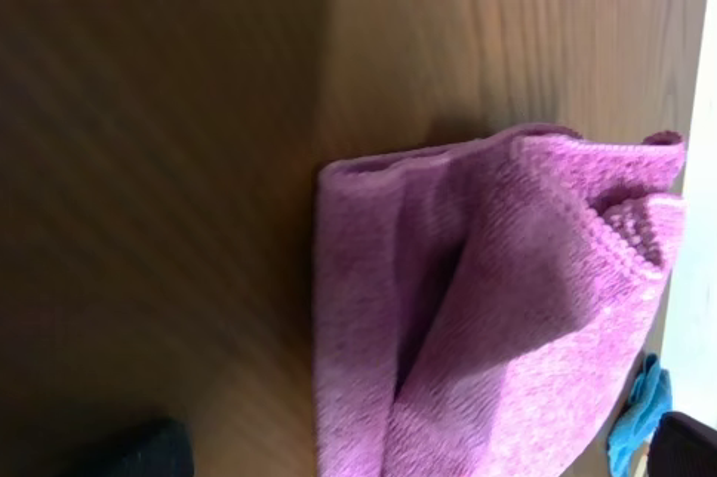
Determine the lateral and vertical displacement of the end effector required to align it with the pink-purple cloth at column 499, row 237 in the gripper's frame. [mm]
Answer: 21 right, then 30 up
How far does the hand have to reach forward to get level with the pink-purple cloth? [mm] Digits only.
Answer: 31
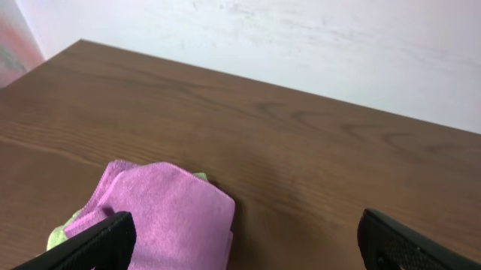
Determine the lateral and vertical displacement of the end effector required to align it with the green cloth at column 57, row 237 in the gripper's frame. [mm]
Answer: 213 left, then 156 down
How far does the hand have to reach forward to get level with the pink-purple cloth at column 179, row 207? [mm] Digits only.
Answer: 129
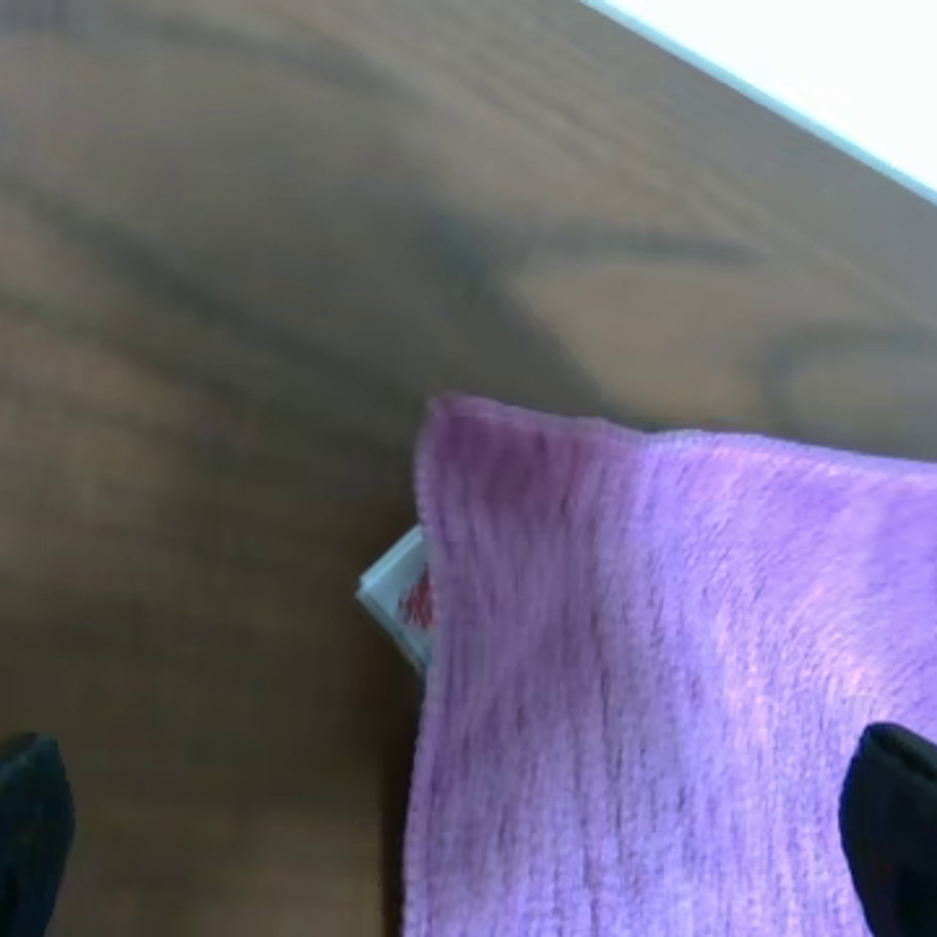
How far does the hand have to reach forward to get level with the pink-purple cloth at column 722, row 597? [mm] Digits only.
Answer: 84
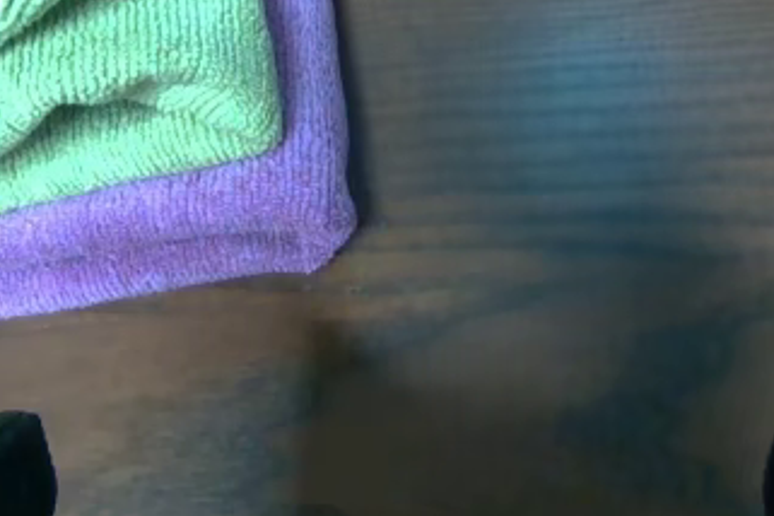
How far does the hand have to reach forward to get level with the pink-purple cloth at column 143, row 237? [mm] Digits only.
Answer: 77
